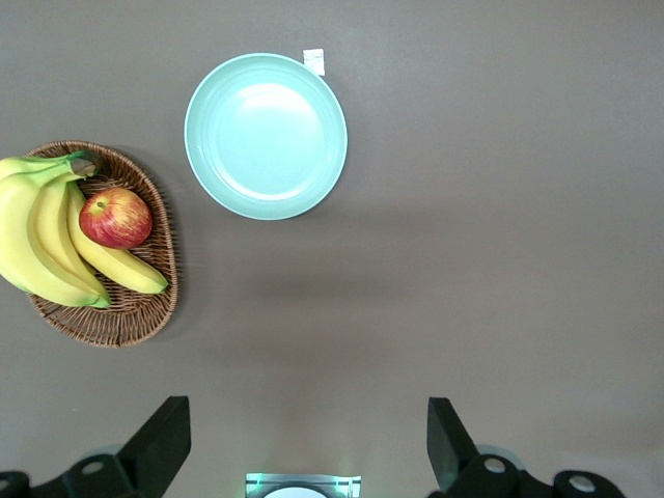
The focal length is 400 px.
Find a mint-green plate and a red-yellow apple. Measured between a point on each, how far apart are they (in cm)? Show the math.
Mint-green plate: pixel (266, 135), depth: about 50.8 cm
Red-yellow apple: pixel (114, 218), depth: about 46.2 cm
Offset across the image: about 20.0 cm
Depth offset = 50.8 - 46.2 = 4.6 cm
Straight-line distance = sqrt(offset across the image^2 + depth offset^2) = sqrt(20.0^2 + 4.6^2) = 20.5 cm
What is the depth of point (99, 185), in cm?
51.7
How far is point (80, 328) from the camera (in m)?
0.561
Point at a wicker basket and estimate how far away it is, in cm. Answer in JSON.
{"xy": [135, 316], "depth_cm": 57.0}
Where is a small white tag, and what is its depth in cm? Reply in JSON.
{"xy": [314, 61], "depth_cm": 48.7}
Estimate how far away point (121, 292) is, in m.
0.563
